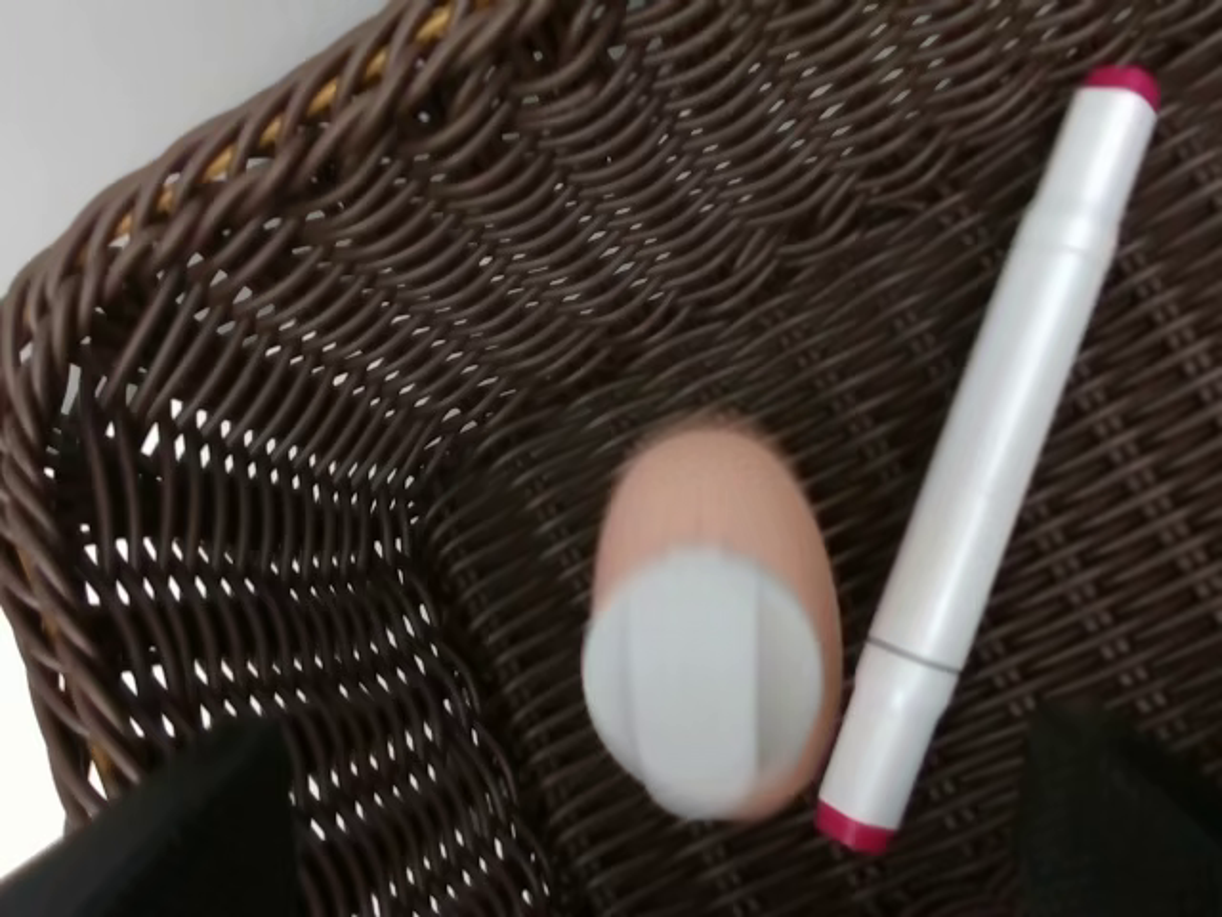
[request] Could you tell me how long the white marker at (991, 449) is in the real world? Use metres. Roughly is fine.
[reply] It measures roughly 0.15 metres.
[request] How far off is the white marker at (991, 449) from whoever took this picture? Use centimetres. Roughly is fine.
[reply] Roughly 22 centimetres from the viewpoint.
